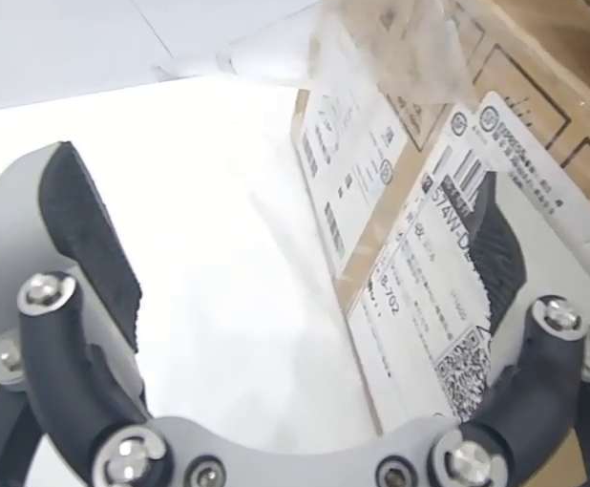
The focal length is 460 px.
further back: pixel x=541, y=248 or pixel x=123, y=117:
pixel x=123, y=117
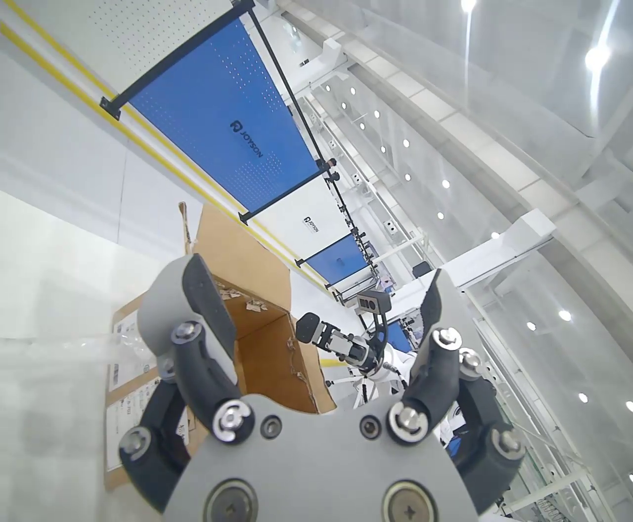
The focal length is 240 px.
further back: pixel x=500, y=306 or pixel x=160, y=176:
pixel x=500, y=306
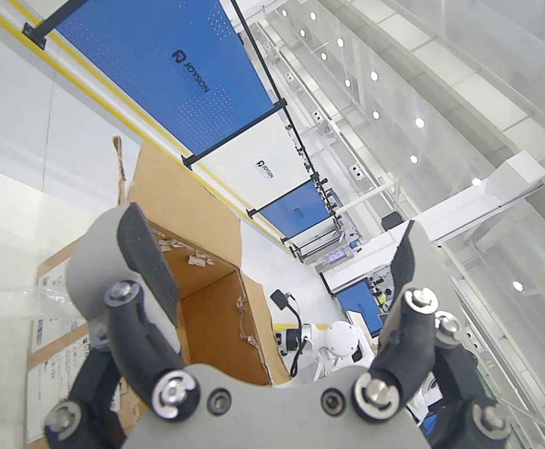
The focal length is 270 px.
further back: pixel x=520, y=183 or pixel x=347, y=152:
pixel x=347, y=152
